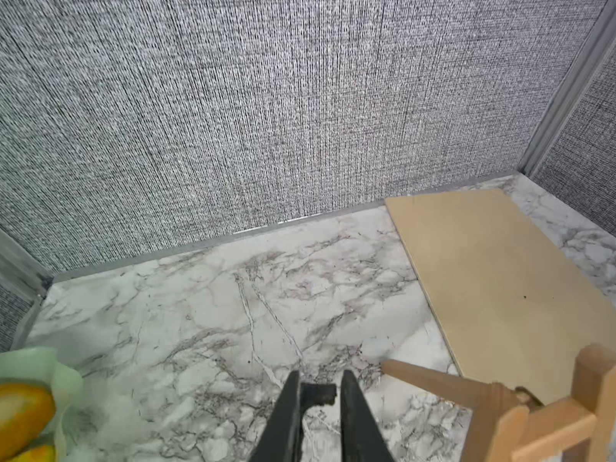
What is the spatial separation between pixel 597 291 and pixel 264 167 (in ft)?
2.061

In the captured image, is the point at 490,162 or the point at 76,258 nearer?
the point at 76,258

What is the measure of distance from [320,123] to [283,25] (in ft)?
0.502

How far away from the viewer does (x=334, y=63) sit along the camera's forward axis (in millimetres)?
436

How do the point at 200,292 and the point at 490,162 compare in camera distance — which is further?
the point at 490,162

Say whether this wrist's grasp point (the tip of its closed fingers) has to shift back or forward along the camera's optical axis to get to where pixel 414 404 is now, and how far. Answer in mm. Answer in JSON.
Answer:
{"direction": "forward", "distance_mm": 235}

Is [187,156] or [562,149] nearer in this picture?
[187,156]

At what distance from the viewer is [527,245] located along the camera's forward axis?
501 mm

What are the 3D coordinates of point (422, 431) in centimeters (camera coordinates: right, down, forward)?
(14.2, 23.2, 31.0)

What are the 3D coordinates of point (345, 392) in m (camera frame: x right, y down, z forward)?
(0.012, 0.047, 0.079)

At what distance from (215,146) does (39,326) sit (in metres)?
0.391

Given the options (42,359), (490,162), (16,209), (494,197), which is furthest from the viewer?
(490,162)

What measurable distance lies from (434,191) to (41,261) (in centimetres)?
85.9

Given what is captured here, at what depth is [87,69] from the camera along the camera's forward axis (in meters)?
0.359

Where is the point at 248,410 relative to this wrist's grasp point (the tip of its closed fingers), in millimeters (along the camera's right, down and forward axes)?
(-80, 167, 239)

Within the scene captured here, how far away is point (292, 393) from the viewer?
0.249 feet

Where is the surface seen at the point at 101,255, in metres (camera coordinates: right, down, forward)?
(-0.412, 0.045, 0.526)

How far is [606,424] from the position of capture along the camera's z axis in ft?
0.488

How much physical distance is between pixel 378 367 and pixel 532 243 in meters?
0.409

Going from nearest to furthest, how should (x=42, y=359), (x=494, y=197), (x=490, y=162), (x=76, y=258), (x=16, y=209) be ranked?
1. (x=42, y=359)
2. (x=16, y=209)
3. (x=76, y=258)
4. (x=494, y=197)
5. (x=490, y=162)

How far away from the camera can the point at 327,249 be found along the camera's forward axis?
514 mm

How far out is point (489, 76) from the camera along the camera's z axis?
529 mm

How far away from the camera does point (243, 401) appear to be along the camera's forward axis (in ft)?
1.118

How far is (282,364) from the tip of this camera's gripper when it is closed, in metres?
0.307

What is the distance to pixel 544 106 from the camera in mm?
615

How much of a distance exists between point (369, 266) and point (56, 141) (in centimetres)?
53.4

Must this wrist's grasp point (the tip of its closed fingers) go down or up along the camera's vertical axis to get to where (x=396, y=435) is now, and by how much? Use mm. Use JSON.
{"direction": "down", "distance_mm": 183}
